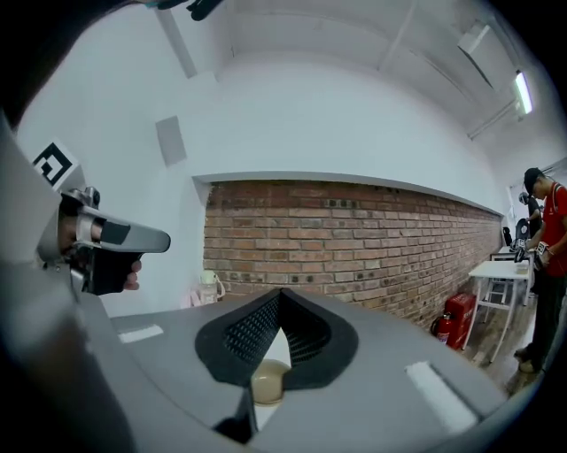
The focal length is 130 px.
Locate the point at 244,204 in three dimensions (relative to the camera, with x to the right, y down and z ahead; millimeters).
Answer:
(-207, -106, 721)

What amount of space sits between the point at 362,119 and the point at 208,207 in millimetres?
1108

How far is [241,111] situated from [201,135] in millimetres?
272

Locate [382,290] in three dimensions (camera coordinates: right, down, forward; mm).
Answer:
(598, 401, 641)

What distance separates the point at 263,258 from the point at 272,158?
0.498 meters

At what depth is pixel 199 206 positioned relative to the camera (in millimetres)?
677

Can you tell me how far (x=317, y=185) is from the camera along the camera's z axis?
2.423 ft

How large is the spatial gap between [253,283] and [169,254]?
1.400 feet

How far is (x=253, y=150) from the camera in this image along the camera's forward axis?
1.960ft

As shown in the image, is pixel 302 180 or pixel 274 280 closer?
pixel 274 280

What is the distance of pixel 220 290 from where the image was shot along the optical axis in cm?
59.6

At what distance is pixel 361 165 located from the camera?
0.593 meters

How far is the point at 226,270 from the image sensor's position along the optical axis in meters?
0.664

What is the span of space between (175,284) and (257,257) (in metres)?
0.411

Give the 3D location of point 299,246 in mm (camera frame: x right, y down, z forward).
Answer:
(92, 118, 686)

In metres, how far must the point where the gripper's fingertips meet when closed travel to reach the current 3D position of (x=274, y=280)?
0.603

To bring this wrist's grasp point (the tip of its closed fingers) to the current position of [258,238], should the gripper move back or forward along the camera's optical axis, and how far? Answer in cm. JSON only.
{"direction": "forward", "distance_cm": 58.6}

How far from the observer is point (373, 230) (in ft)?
2.295

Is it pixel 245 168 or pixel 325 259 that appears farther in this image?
pixel 325 259

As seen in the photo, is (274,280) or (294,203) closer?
(274,280)

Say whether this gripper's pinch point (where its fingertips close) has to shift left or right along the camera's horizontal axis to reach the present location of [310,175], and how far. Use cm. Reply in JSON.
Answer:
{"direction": "right", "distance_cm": 14.5}

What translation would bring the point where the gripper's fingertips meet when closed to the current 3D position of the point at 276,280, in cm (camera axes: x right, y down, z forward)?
(-2.1, 24.2, 55.1)

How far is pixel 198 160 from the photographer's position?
1.933 ft

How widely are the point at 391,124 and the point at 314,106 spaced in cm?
57.4

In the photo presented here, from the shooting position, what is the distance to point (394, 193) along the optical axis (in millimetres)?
737
